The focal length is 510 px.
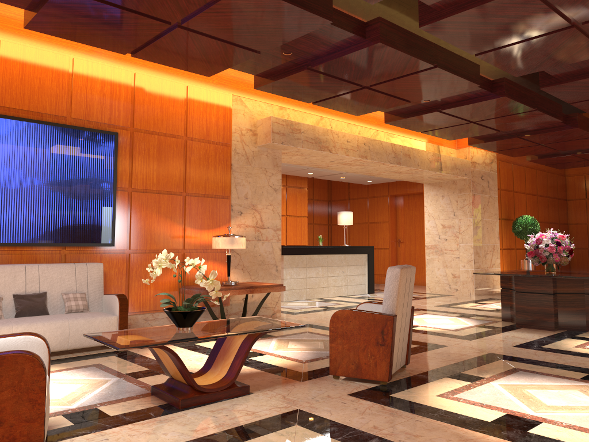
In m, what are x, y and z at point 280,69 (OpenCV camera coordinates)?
(-0.17, -1.67, 6.51)

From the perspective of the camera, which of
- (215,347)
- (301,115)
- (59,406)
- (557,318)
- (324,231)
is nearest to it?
(59,406)

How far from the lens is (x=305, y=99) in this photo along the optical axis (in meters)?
7.51

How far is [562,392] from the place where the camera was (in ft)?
13.0

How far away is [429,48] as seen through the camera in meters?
6.05

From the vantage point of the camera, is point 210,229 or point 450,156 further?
point 450,156

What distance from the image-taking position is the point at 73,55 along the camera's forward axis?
247 inches

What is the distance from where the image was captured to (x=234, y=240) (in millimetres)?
6734

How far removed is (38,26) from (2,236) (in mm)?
2278

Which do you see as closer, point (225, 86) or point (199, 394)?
point (199, 394)

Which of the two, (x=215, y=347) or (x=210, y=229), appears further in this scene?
(x=210, y=229)

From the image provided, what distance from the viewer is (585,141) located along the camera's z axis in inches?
411

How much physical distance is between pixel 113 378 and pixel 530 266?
1157cm

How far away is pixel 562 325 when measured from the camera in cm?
690

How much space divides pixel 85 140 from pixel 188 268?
3.32 meters

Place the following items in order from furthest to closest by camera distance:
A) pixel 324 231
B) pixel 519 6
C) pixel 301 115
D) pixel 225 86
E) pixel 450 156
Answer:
pixel 324 231 > pixel 450 156 > pixel 301 115 > pixel 225 86 > pixel 519 6

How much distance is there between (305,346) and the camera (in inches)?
227

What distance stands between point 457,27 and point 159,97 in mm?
4006

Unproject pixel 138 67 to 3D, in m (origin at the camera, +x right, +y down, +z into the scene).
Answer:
(-2.10, -1.80, 6.86)

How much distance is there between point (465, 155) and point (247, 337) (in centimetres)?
954

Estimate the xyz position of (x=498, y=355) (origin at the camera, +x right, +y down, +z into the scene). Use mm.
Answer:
(2120, 1610, 5285)

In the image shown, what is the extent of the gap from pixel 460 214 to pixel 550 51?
6945 mm

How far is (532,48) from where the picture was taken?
5.57 meters
